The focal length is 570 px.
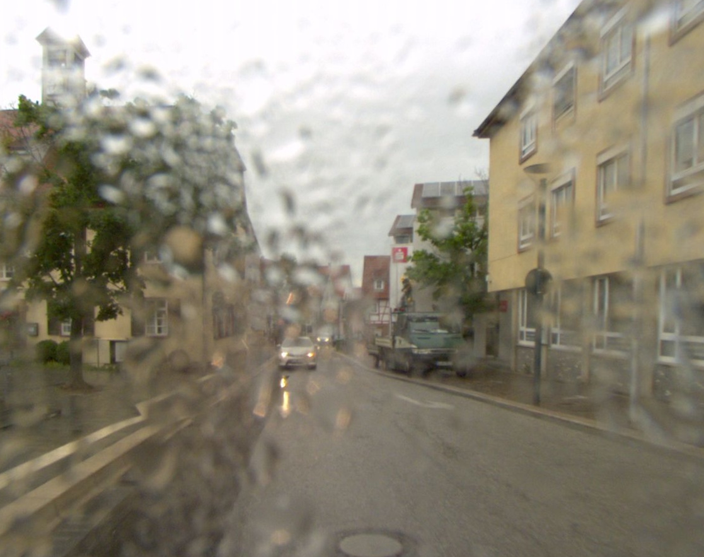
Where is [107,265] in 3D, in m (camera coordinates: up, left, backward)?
(0.36, 6.76, -14.62)

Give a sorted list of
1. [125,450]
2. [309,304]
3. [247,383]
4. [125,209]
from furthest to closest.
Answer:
[309,304], [247,383], [125,209], [125,450]

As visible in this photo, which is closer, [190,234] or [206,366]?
[190,234]

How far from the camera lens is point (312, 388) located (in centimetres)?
1678

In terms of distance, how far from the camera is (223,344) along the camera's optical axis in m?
24.5

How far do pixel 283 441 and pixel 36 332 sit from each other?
56.7ft

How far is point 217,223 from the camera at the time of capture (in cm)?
1314

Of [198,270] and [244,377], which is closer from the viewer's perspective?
[244,377]

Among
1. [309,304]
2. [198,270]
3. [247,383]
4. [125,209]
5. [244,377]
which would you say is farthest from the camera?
[309,304]

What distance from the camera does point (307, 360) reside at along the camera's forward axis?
26076 millimetres

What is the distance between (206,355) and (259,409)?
32.3 ft

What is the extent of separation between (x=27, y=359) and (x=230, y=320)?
9050mm

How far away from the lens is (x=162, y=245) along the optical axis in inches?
567

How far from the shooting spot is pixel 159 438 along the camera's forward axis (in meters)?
8.31

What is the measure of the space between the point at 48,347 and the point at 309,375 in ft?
33.4

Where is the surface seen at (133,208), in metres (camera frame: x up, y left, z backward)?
(1.66, 5.43, -13.27)

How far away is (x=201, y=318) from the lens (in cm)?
2216

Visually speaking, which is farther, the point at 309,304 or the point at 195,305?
the point at 309,304

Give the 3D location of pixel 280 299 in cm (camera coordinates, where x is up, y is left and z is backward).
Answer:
(-256, 972, -6713)

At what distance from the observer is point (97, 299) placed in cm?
1333

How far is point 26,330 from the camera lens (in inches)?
848

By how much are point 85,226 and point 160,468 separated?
25.2 ft

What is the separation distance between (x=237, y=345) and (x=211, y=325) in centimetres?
681
